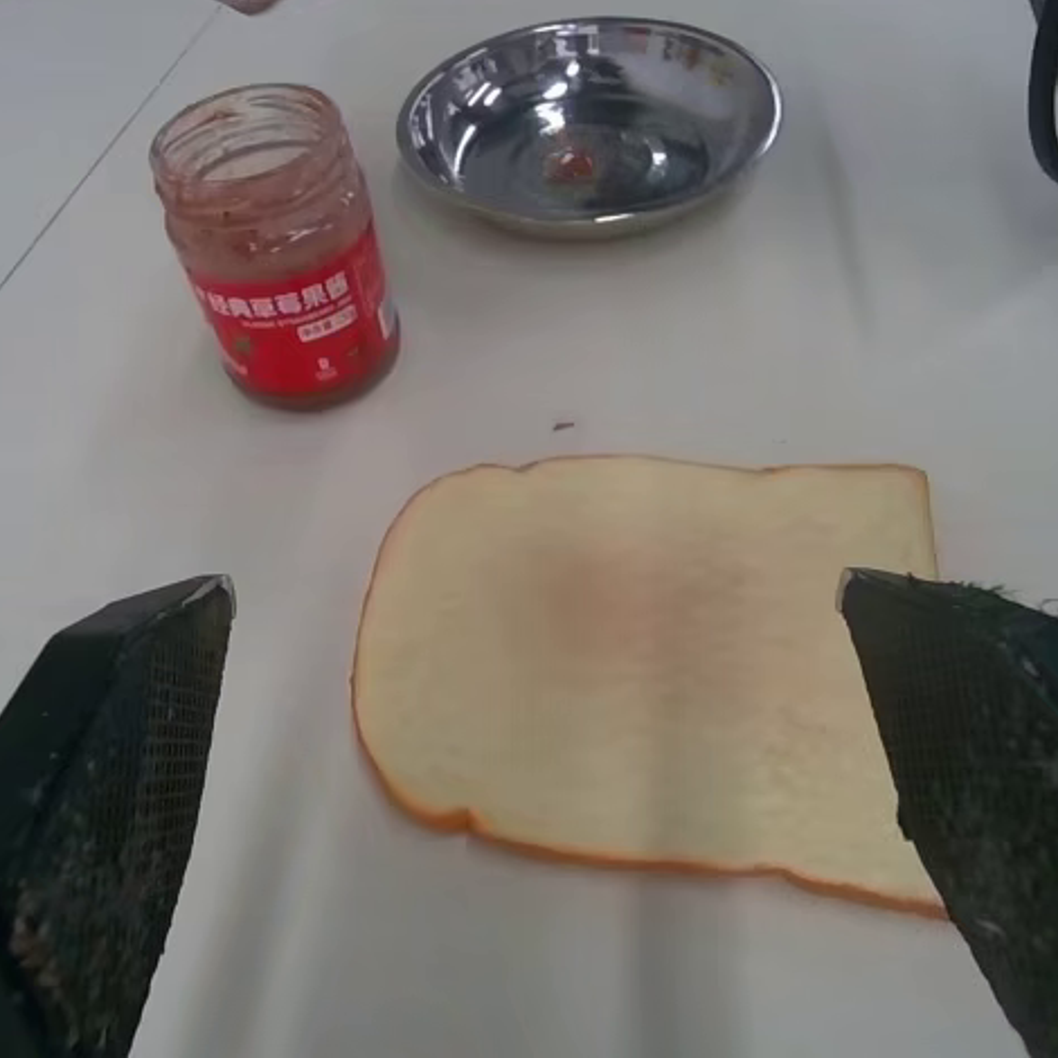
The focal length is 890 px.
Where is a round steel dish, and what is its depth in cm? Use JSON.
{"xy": [579, 124], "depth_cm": 35.6}
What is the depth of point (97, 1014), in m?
0.064
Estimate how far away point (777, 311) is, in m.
0.292
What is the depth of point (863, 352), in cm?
27.6
